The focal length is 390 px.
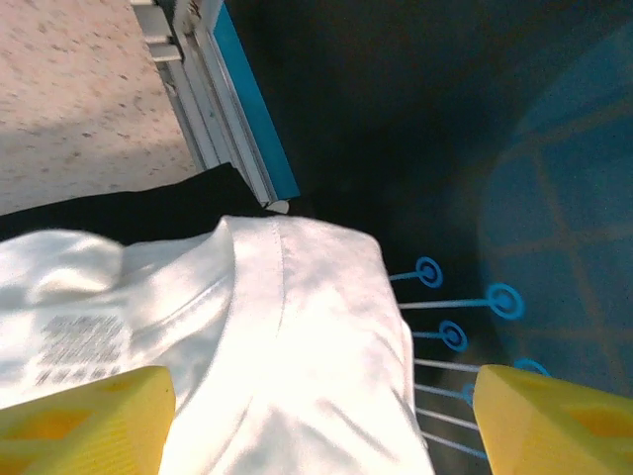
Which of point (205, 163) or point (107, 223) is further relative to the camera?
point (205, 163)

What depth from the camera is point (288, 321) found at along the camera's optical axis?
15.9cm

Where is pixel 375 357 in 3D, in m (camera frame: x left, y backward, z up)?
(-0.025, -0.166, -0.050)

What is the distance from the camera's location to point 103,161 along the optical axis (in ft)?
0.736

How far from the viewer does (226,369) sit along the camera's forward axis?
147 millimetres

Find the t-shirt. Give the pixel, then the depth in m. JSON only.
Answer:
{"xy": [297, 336], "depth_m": 0.158}

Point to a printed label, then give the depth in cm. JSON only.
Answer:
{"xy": [84, 346], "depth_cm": 12.8}

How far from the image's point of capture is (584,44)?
0.383 feet

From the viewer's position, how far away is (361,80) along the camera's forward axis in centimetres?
19.8

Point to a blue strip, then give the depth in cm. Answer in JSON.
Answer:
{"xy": [256, 104], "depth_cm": 28.7}

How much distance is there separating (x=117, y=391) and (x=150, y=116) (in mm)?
206

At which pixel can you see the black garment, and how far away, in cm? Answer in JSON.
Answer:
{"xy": [148, 203], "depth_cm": 21.3}

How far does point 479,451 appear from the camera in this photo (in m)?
0.219

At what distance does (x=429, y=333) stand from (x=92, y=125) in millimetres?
229

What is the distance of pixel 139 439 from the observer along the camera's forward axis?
0.079 meters

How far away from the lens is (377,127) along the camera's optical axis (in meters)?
0.201

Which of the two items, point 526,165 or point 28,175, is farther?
point 28,175

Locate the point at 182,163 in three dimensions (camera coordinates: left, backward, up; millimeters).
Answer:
(86, -245, 49)

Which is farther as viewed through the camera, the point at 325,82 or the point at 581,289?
the point at 325,82

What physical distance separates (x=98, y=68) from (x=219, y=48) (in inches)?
3.55

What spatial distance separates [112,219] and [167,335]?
8.9 cm
